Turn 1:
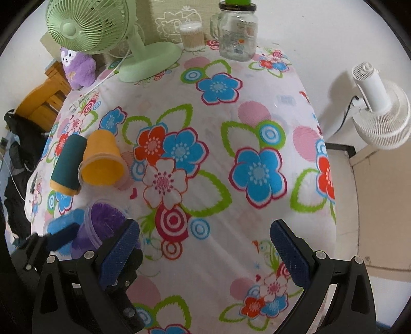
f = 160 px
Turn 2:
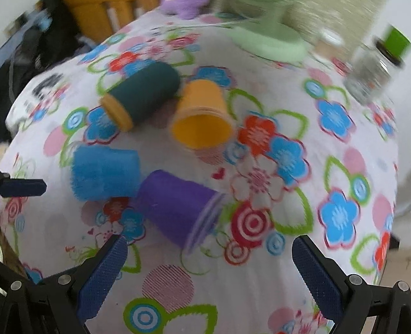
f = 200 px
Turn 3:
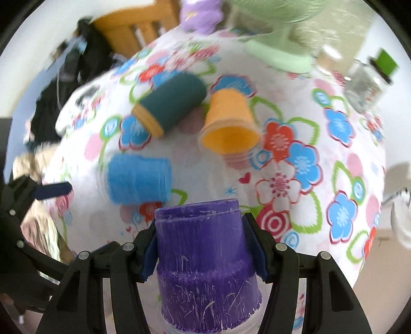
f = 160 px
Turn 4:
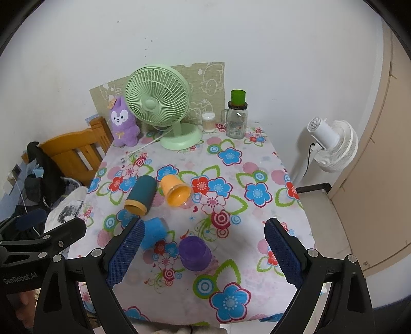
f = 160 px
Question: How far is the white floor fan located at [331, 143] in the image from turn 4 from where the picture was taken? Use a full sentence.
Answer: From where the picture was taken, the white floor fan located at [331, 143] in the image from turn 4 is about 55.6 cm away.

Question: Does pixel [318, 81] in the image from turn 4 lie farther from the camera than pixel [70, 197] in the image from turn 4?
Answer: No.

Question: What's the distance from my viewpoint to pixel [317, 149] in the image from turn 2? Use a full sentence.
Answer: The depth of pixel [317, 149] in the image from turn 2 is 26.1 cm.

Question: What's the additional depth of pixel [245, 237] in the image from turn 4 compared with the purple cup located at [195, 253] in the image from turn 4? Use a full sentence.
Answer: The depth of pixel [245, 237] in the image from turn 4 minus the depth of the purple cup located at [195, 253] in the image from turn 4 comes out to 8.6 cm.

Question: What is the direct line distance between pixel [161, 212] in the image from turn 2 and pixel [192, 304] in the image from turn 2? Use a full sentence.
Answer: The real-world distance between pixel [161, 212] in the image from turn 2 and pixel [192, 304] in the image from turn 2 is approximately 11.7 cm.

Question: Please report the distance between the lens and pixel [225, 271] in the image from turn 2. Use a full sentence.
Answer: Pixel [225, 271] in the image from turn 2 has a depth from the camera of 20.1 cm.

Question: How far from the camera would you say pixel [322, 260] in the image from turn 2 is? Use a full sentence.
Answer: Measured from the camera, pixel [322, 260] in the image from turn 2 is 7.5 cm away.

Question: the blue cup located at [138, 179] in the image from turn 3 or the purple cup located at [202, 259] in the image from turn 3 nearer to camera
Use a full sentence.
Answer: The blue cup located at [138, 179] in the image from turn 3 and the purple cup located at [202, 259] in the image from turn 3 differ in depth, and the closer of them is the purple cup.

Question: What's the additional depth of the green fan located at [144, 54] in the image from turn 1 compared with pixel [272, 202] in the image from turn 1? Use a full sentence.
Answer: How much farther the green fan located at [144, 54] in the image from turn 1 is than pixel [272, 202] in the image from turn 1 from the camera: 9.4 cm.

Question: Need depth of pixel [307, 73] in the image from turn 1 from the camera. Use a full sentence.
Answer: Relative to the camera, pixel [307, 73] in the image from turn 1 sits at a depth of 38.5 cm.

